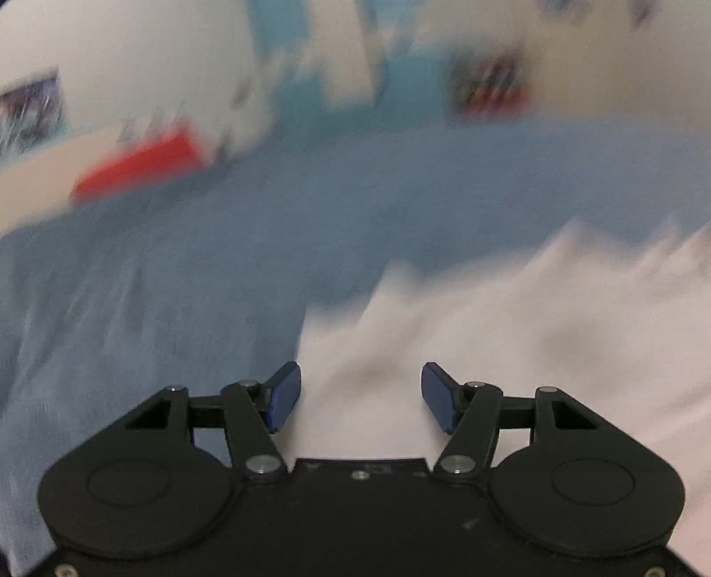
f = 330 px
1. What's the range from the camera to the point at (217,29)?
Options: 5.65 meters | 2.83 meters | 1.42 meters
1.42 meters
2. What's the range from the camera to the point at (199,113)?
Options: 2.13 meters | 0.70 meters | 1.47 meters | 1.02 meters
1.47 meters
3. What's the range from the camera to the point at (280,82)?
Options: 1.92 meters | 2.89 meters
1.92 meters
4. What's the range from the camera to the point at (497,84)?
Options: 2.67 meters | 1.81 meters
1.81 meters
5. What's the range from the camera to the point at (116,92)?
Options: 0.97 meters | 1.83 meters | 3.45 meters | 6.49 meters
0.97 meters
